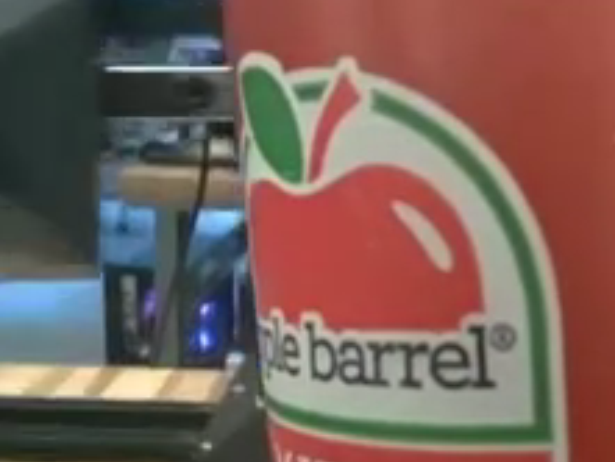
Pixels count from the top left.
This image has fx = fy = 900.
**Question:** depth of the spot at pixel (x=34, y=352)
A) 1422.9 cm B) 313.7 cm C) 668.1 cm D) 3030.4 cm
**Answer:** B

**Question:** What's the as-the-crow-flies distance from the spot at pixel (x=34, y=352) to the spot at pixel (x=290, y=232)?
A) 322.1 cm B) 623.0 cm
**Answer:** A

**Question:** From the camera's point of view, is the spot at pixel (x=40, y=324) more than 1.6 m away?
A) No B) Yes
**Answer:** B

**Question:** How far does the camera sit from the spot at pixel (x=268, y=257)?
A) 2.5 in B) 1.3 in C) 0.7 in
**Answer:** A

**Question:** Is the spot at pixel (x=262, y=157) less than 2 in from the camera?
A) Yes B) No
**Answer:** B

